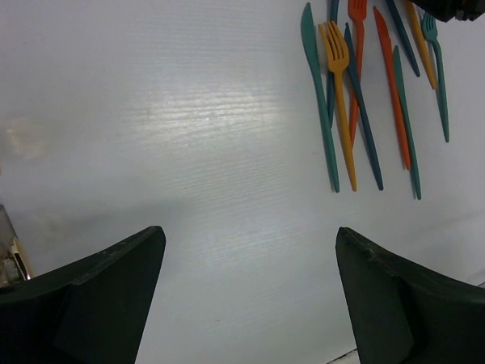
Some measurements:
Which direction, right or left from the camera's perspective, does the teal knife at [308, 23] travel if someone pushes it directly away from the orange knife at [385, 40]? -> left
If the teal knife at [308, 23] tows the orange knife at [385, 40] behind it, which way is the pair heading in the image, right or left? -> left
